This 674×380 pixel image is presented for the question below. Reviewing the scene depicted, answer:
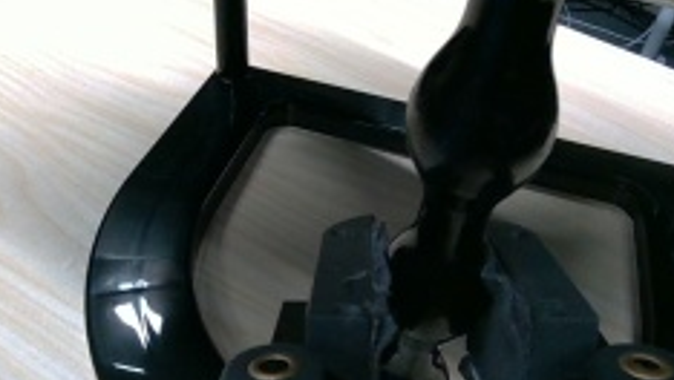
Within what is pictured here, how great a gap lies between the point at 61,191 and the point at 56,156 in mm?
25

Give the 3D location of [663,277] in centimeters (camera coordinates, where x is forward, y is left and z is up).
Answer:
(26.3, -14.3, -3.8)

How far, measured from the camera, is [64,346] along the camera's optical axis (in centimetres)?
22.8

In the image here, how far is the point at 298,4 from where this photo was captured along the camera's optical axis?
0.439 meters

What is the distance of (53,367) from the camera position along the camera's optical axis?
22.2 centimetres

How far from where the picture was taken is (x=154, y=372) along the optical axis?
0.210 metres

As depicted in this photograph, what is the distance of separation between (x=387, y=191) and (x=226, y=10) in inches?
4.57

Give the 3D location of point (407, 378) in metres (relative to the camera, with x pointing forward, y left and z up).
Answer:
(0.105, -0.012, -0.033)

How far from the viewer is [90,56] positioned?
0.369m

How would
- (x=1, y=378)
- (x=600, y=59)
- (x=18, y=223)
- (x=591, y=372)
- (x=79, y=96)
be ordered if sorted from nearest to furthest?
1. (x=591, y=372)
2. (x=1, y=378)
3. (x=18, y=223)
4. (x=79, y=96)
5. (x=600, y=59)

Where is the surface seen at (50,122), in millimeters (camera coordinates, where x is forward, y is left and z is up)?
(322, 142, 33)

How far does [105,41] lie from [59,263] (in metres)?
0.173

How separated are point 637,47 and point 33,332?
71.91 inches

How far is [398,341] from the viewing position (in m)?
0.099

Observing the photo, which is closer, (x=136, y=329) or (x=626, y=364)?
(x=626, y=364)

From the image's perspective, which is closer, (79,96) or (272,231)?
(272,231)

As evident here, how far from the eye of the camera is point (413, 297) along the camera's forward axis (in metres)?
0.094

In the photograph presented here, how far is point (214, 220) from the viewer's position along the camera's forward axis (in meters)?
0.280

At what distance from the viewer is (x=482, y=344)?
0.092 meters

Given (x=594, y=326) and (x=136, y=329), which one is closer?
(x=594, y=326)

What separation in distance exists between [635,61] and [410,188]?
22.5 cm

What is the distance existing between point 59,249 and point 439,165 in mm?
225

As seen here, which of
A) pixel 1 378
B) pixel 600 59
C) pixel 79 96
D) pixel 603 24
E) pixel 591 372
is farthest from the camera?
pixel 603 24
